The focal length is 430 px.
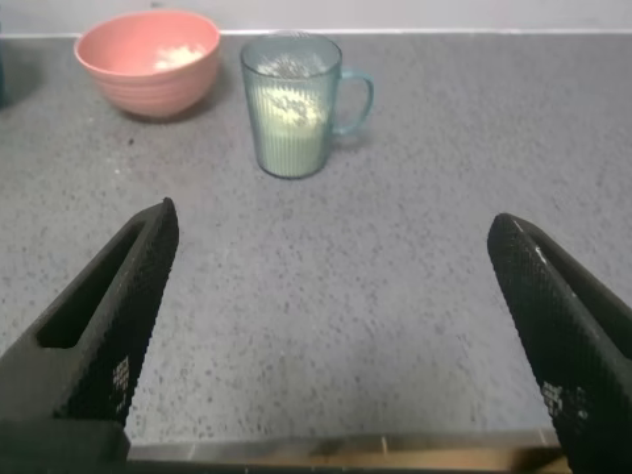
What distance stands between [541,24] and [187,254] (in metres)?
0.627

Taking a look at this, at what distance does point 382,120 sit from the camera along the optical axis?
483 millimetres

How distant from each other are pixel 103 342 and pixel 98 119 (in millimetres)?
467

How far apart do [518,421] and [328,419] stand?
0.120 metres

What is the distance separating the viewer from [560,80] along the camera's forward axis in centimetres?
55.6

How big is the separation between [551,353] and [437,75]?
1.732ft

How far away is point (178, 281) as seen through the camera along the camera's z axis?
0.330 metres

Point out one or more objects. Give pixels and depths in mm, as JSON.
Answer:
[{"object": "pink bowl", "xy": [149, 59], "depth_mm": 501}, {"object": "cup", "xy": [292, 102], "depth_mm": 349}]

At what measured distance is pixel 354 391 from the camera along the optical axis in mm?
279

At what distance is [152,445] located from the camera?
0.251 metres

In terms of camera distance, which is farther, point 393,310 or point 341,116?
point 341,116

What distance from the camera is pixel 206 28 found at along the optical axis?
1.568 ft

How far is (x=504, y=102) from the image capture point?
516 millimetres

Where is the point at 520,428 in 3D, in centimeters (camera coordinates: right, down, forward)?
(12.7, 11.9, 26.9)

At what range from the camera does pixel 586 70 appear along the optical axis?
1.893ft

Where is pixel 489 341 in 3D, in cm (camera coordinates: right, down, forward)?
(12.3, 7.5, 30.8)

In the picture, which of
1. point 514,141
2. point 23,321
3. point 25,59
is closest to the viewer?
point 23,321

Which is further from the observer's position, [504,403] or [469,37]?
[469,37]
